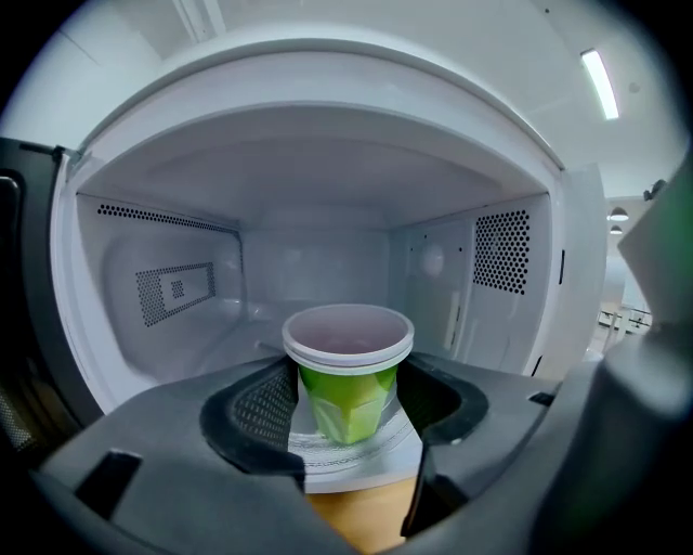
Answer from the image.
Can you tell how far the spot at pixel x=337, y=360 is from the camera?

2.5in.

